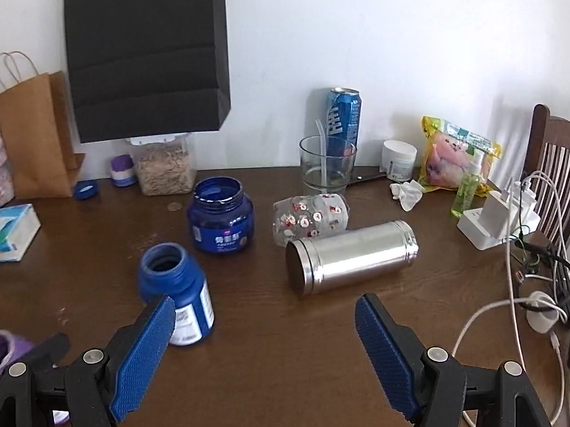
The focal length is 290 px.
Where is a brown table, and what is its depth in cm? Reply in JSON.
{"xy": [271, 393], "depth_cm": 23.2}
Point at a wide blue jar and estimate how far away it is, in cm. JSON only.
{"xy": [221, 221], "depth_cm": 34.5}
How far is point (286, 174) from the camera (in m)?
0.556
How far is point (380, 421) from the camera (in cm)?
20.0
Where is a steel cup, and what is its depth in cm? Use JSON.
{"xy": [351, 257], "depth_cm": 30.7}
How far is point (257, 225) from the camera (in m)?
0.432
